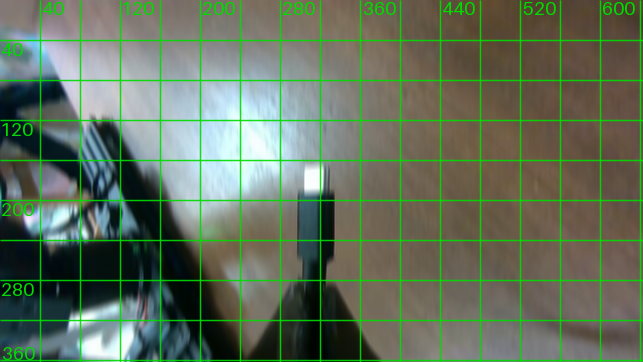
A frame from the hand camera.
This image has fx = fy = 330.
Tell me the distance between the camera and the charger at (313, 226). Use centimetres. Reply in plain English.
It's roughly 9.2 centimeters from the lens.
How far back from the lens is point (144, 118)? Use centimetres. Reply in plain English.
About 35.0 centimeters.
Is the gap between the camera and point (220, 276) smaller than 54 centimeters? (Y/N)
Y
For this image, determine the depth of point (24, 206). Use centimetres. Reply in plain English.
I'd say 135.6 centimeters.
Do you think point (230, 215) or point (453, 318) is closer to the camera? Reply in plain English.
Point (453, 318), by the look of it.
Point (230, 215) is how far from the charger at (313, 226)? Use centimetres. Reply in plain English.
Somewhere around 19.4 centimeters.
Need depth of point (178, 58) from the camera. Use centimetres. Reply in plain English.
I'd estimate 30.9 centimeters.
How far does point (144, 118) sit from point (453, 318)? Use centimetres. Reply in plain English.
About 34.5 centimeters, straight-line.
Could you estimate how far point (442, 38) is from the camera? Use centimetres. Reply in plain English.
Roughly 16.8 centimeters from the viewpoint.
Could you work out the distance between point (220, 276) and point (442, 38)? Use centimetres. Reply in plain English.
roughly 24.6 centimeters
